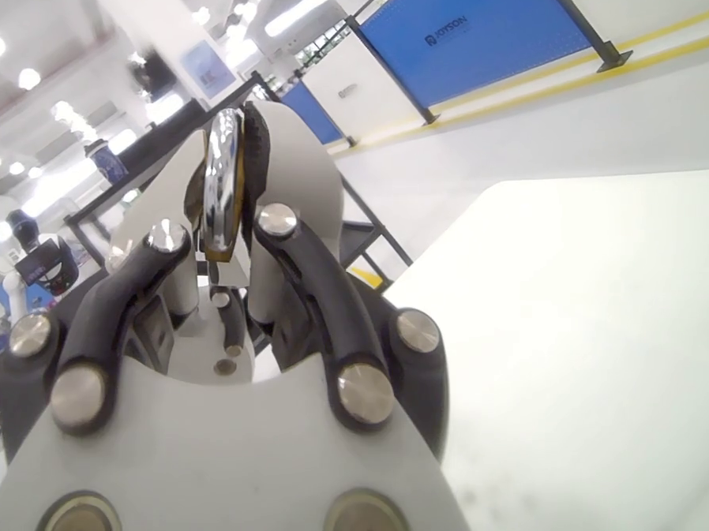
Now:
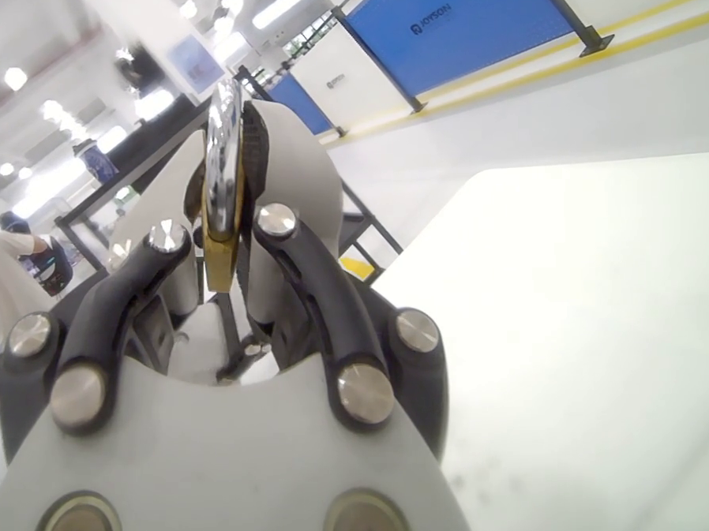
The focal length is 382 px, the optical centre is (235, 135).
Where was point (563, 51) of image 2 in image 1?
[580, 66]
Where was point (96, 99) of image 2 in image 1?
[108, 102]
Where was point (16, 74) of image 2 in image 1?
[29, 75]
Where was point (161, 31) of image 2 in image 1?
[174, 37]
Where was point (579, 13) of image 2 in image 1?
[597, 28]
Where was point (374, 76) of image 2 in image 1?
[386, 87]
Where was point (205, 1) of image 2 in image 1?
[219, 7]
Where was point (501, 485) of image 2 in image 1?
[513, 502]
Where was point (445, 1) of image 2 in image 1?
[460, 13]
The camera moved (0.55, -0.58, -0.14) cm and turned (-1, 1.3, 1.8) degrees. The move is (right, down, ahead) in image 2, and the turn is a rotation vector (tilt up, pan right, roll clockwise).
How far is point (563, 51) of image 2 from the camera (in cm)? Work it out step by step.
Match in image 1: (580, 66)
Lens distortion: too large to triangulate
Estimated depth ≈ 207.9 cm
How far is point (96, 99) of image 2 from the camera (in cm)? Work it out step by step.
Match in image 1: (108, 102)
Lens distortion: small
Without the rotation = (108, 102) rotated by (1, -1.3, -1.8) degrees = (97, 99)
Disparity in x = 97 - 96 = 1 px, too small to triangulate
Estimated depth ≈ 649.4 cm
